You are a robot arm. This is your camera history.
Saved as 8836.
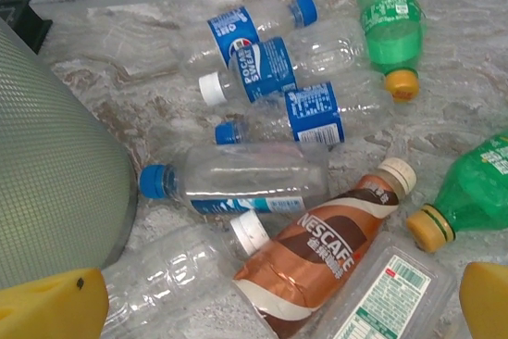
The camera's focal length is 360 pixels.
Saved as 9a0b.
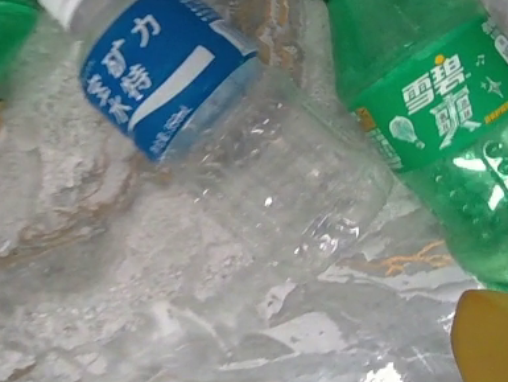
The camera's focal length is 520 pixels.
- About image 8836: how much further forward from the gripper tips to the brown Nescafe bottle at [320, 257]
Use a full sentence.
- Measured along the approach axis, the fingertips are short of the brown Nescafe bottle at [320, 257] by 11.8 cm.
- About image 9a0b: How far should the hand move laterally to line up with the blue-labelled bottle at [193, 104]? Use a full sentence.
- Relative to the jaws, the side-to-side position of the blue-labelled bottle at [193, 104] is 0.1 cm to the left.
